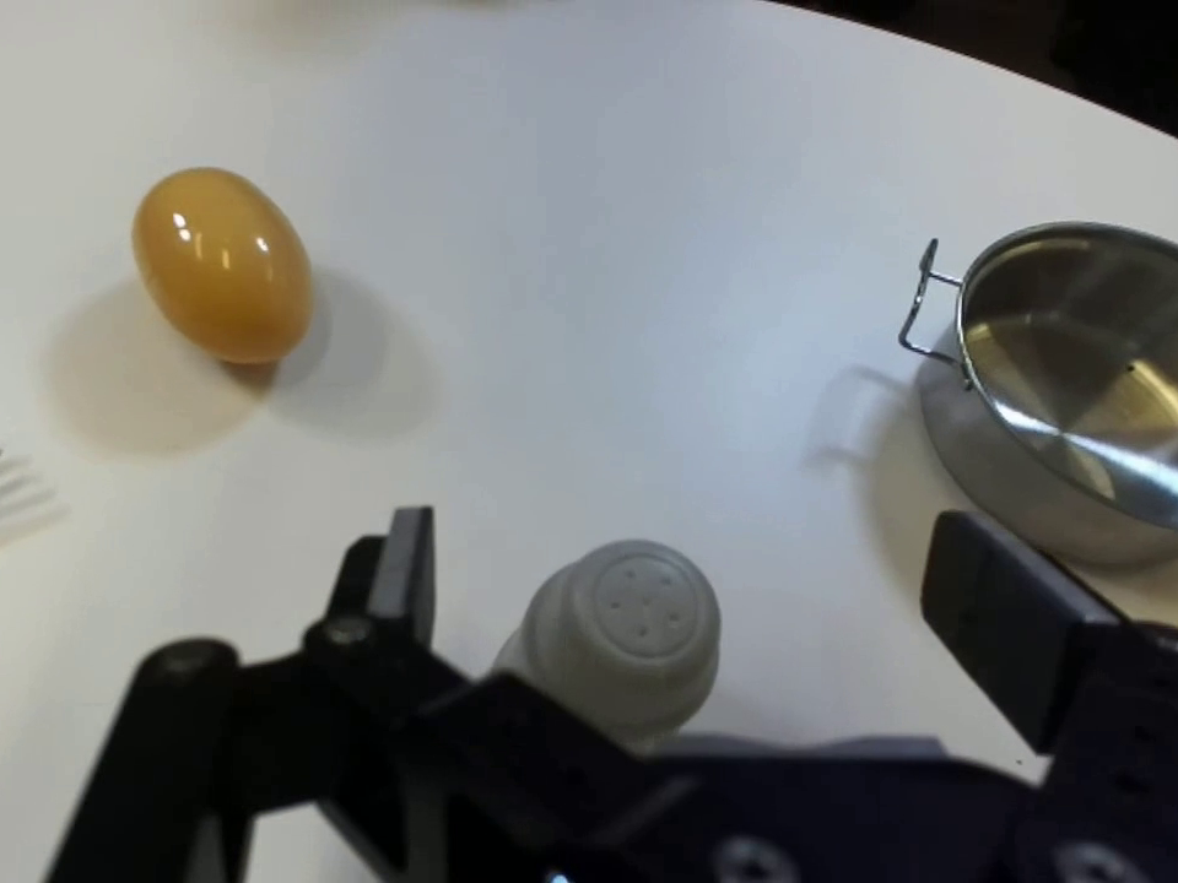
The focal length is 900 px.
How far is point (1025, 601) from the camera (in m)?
0.132
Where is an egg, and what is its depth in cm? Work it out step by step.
Location: (215, 240)
Opposite edges: (150, 191), (299, 340)
Span in the image = √((299 − 150)² + (340 − 191)²) = 211 px
Actual span ≈ 5.6 cm
Depth = focal length × actual span ÷ span in the image = 900 × 5.6 ÷ 211 = 23.9 cm
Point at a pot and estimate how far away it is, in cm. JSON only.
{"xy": [1103, 378], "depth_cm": 27.9}
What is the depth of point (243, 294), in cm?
23.4
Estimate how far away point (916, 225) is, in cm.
31.3
